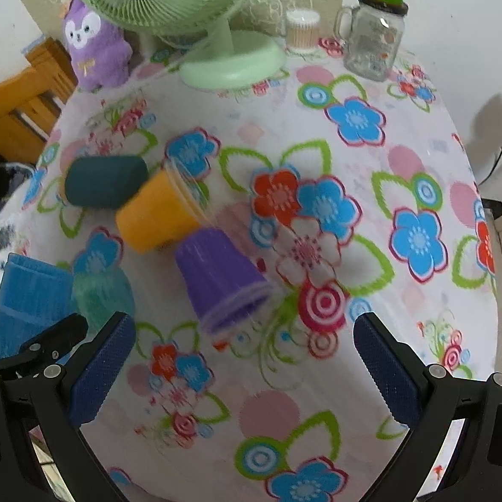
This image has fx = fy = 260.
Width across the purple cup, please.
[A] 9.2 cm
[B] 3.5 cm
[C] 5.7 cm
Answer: C
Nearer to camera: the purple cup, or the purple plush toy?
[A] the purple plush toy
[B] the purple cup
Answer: B
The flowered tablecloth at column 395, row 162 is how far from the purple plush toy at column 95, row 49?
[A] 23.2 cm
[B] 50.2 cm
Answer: B
